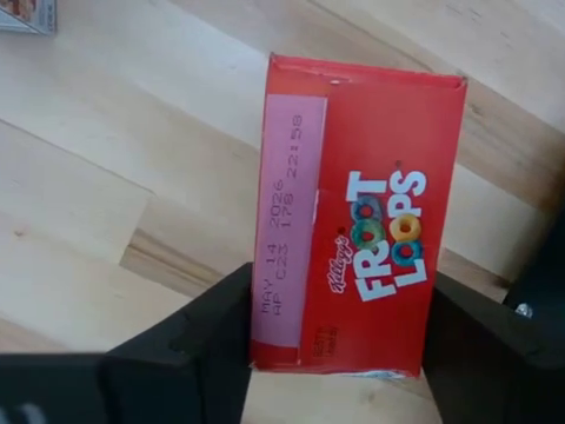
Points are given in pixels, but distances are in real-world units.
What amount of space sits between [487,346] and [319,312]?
0.035 m

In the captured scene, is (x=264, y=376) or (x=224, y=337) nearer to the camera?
(x=224, y=337)

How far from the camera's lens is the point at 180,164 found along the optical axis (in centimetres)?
20.0

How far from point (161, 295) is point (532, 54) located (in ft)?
0.796

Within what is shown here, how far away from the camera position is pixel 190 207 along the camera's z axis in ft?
0.666

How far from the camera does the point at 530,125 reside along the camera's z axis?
0.208m

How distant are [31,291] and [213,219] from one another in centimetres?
10.3

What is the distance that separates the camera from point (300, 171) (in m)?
0.082

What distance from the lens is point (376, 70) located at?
0.080 meters

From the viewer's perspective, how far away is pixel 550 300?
189mm

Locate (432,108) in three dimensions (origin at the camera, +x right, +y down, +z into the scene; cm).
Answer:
(3.2, -2.2, 8.0)

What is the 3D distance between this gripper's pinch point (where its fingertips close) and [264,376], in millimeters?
135

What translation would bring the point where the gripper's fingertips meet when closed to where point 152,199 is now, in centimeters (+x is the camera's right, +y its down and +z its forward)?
(-8.3, -2.6, 9.3)

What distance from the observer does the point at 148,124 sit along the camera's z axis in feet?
0.644

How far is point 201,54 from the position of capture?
193 mm

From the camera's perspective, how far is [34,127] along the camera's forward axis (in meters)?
0.193

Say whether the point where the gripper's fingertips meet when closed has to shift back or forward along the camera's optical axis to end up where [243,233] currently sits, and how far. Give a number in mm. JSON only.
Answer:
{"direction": "forward", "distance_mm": 98}

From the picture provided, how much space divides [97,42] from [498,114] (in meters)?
0.214

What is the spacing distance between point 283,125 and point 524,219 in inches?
7.72

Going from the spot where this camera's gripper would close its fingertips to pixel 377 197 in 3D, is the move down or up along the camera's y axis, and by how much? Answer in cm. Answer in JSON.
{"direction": "up", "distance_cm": 2.2}

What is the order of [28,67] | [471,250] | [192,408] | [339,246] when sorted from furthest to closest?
[471,250]
[28,67]
[339,246]
[192,408]

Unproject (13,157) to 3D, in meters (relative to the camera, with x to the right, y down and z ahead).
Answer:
(-0.135, -0.027, 0.194)

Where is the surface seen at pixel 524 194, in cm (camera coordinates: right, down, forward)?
(14.0, -1.0, 21.3)

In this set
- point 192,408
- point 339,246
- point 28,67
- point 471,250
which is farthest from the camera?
point 471,250

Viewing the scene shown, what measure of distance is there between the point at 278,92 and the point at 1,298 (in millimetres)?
204

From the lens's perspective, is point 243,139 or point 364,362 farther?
point 243,139

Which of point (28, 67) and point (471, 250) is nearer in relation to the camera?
point (28, 67)
